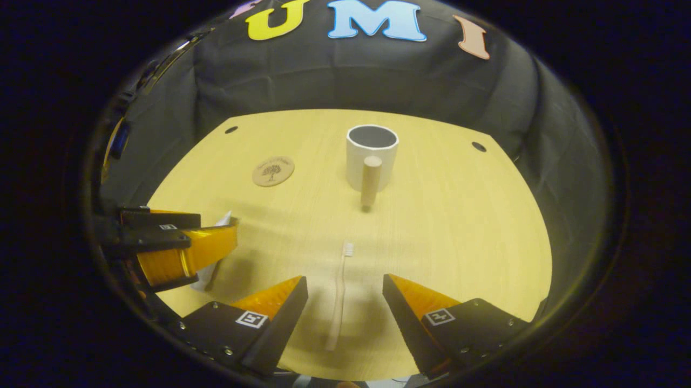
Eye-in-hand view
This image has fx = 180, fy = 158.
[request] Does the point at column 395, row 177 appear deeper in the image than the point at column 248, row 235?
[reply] yes
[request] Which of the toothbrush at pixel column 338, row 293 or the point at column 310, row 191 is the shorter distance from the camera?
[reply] toothbrush at pixel column 338, row 293
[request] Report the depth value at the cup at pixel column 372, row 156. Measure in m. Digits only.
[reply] 0.204
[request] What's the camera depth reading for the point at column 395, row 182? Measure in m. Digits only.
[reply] 0.307
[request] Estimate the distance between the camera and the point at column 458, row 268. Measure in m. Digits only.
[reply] 0.199
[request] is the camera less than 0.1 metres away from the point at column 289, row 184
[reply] no
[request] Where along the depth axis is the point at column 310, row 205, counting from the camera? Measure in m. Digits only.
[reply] 0.277
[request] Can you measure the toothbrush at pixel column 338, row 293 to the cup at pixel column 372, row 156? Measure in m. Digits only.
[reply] 0.200
